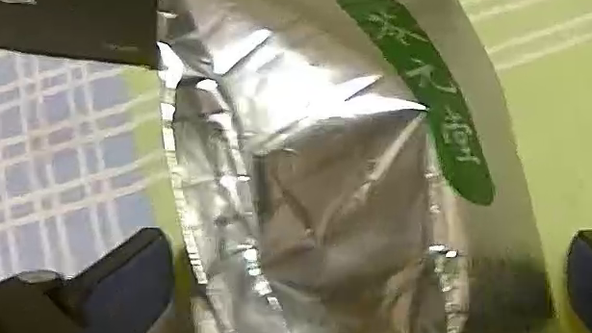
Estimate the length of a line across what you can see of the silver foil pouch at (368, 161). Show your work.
Physical span ≈ 7.0 cm
Endpoints: (178, 202), (511, 132)
Apparent span = √((511 − 178)² + (202 − 132)²) = 340 px
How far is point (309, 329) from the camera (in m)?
0.13
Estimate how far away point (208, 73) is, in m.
0.14
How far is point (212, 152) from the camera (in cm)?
14.0
